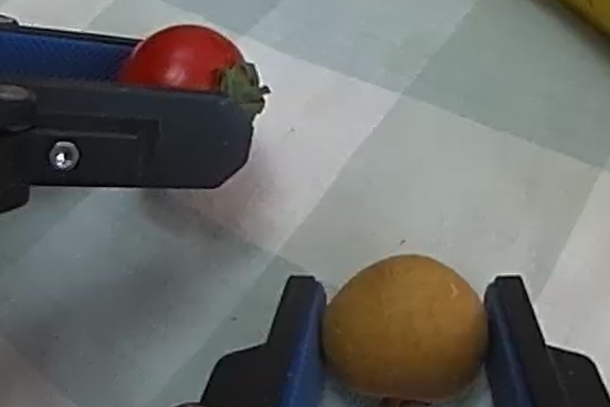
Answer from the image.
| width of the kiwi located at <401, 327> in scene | 2.6 cm |
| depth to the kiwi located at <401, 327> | 10.2 cm |
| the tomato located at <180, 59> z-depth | 13.2 cm |
